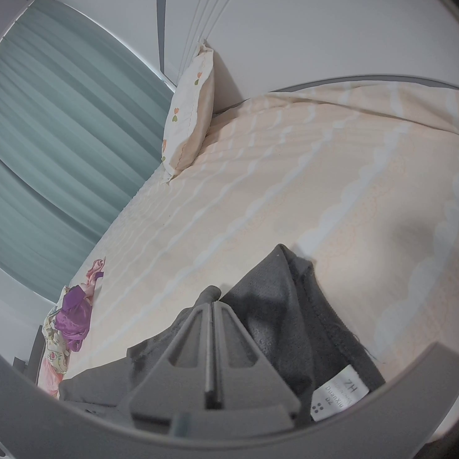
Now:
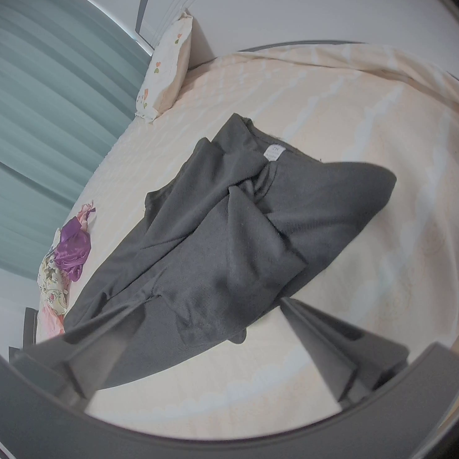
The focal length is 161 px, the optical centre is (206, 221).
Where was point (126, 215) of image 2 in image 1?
[120, 322]
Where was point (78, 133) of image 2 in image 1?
[107, 171]
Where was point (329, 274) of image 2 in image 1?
out of view
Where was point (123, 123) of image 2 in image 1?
[151, 165]
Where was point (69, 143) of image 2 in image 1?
[97, 180]
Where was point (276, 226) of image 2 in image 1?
out of view
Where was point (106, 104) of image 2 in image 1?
[135, 144]
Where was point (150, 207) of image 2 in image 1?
[134, 362]
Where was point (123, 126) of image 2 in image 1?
[150, 170]
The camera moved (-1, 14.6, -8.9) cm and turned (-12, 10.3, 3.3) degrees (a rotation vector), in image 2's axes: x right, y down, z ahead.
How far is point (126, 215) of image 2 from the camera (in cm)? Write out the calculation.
In image 1: (120, 322)
Lens distortion: too large to triangulate
Estimated depth: about 31.8 cm
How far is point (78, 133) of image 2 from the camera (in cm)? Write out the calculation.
In image 1: (107, 171)
Lens distortion: too large to triangulate
Estimated depth: about 106.1 cm
